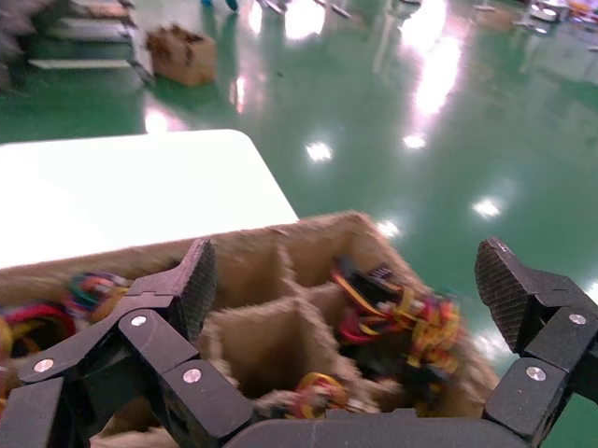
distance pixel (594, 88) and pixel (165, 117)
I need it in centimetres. 442.2 cm.
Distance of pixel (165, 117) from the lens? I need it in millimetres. 2507 mm.
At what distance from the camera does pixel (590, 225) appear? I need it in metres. 2.294 m.
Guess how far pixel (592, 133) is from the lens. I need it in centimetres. 332.6 cm.
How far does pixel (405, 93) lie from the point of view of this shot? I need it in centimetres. 333.7 cm.
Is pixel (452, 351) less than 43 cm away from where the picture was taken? Yes.
